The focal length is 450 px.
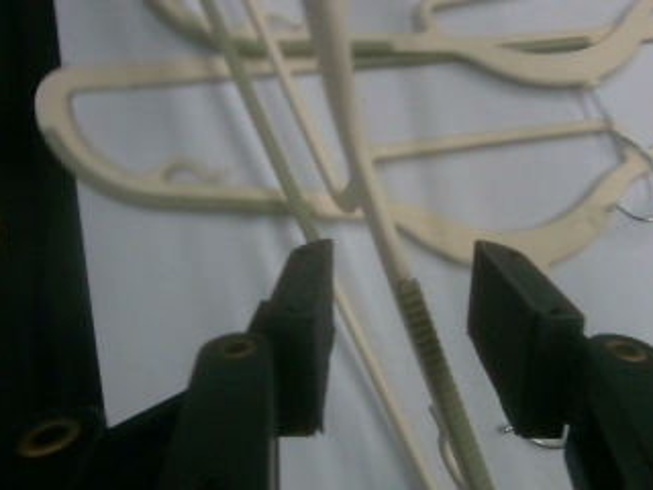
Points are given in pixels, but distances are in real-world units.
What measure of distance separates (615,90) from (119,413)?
29.5cm

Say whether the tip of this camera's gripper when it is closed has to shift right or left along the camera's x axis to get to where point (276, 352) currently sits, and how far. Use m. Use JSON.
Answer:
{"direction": "left", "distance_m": 0.026}

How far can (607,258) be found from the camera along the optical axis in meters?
0.215

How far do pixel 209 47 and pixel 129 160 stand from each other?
0.067m

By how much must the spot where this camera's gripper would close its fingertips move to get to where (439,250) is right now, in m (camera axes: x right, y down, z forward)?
(0.035, -0.004, 0.092)

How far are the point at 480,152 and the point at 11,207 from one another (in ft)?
0.703

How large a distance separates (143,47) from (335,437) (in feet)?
0.648

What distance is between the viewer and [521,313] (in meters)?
0.074

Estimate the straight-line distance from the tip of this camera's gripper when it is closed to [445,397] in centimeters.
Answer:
3.2

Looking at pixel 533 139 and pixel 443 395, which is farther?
pixel 533 139

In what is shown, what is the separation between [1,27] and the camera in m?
0.212

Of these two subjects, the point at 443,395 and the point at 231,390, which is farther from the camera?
the point at 443,395

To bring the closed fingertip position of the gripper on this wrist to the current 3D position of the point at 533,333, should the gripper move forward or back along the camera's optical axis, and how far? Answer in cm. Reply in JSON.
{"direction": "back", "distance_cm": 4.1}

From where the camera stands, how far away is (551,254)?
0.684ft

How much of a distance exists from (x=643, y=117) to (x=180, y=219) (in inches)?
9.96

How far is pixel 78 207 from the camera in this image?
0.649 ft

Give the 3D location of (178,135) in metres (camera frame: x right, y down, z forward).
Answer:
(-0.067, -0.050, 0.208)

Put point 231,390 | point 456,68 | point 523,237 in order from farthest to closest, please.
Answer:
point 456,68 > point 523,237 > point 231,390

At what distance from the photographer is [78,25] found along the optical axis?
21.5 centimetres

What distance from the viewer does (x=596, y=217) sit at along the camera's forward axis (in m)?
0.216

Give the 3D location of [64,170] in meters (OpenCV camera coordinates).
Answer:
(-0.112, -0.032, 0.200)

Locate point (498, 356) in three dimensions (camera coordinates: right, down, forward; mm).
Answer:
(33, 22, 83)

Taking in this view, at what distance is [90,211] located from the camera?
0.197 m

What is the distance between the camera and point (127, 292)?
7.53 inches

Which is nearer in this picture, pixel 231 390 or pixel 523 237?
pixel 231 390

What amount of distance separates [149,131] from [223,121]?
3.3cm

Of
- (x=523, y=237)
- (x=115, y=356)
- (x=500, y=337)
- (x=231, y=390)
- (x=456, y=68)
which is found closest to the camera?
(x=231, y=390)
